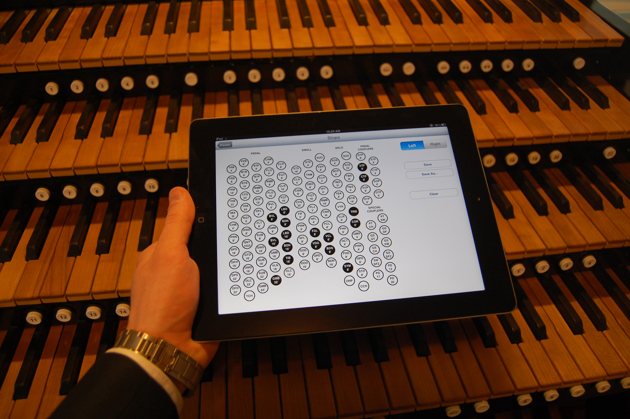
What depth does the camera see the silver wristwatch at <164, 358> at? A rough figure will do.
It's about 31 cm away.

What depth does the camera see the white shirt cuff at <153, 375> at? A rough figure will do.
It's about 30 cm away.

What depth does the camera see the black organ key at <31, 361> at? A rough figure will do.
It's about 42 cm away.

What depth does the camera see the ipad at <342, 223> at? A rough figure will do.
It's about 33 cm away.

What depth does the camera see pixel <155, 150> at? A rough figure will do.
It's about 43 cm away.

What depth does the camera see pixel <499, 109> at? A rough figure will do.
It's about 49 cm away.

